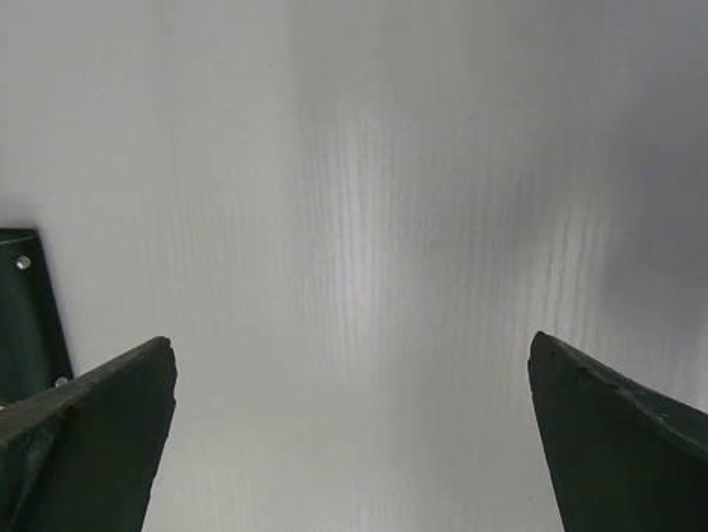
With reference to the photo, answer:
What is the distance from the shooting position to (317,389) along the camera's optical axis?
0.819 feet

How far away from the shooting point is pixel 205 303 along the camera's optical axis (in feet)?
0.896

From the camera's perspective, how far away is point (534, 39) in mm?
172

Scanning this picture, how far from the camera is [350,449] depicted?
24.8 cm

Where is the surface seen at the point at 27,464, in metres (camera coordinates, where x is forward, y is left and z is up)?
(0.082, 0.045, -0.028)

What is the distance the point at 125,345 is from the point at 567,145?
24.4 centimetres

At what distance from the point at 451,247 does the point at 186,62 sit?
0.445 ft

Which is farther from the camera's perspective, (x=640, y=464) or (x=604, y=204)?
(x=604, y=204)

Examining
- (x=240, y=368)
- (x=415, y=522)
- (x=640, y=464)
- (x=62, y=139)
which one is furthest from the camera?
(x=62, y=139)

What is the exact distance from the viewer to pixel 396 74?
0.648ft

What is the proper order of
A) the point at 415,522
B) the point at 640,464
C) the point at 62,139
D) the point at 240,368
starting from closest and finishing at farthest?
the point at 640,464 → the point at 415,522 → the point at 240,368 → the point at 62,139

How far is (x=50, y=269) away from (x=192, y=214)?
0.124 m

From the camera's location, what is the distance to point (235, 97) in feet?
0.773

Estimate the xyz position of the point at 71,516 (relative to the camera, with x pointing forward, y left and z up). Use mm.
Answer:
(95, 45, -40)

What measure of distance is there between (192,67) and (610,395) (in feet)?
0.684

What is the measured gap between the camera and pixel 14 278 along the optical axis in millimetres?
326

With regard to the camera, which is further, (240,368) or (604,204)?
(240,368)

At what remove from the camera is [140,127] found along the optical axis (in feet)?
0.879

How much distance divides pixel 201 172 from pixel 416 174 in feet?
0.335

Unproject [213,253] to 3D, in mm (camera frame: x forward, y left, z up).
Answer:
(263, 62, 5)

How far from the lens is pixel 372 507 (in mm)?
249

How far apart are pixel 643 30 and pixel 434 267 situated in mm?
96

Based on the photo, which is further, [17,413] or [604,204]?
[604,204]
